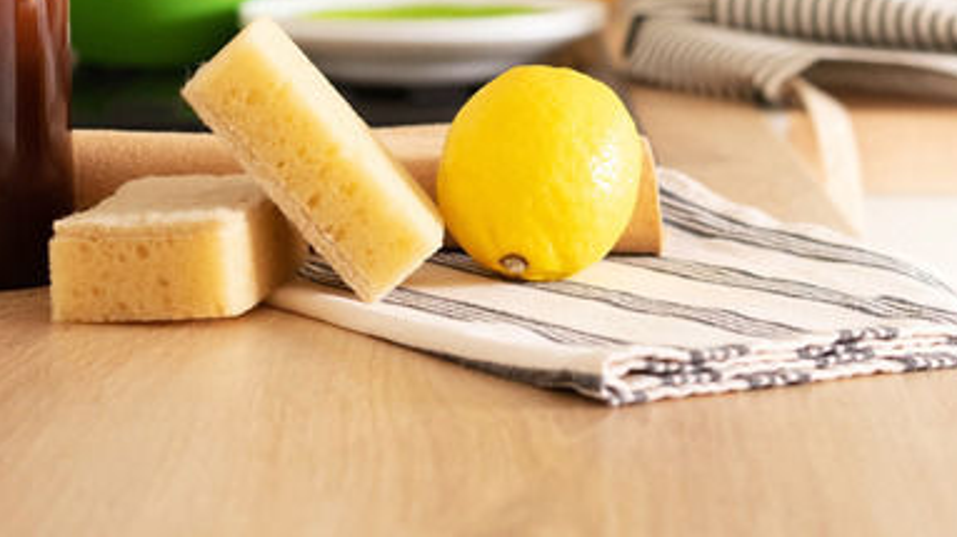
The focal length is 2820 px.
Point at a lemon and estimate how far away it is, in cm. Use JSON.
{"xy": [540, 173], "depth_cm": 93.8}
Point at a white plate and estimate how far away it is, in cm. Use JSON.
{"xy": [426, 33], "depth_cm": 130.7}
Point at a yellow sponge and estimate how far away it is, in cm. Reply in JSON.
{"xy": [316, 158], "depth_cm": 91.6}
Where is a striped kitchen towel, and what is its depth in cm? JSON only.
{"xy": [713, 318], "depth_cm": 89.7}
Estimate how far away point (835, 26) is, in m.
1.441
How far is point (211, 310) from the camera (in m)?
0.926
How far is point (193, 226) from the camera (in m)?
0.917
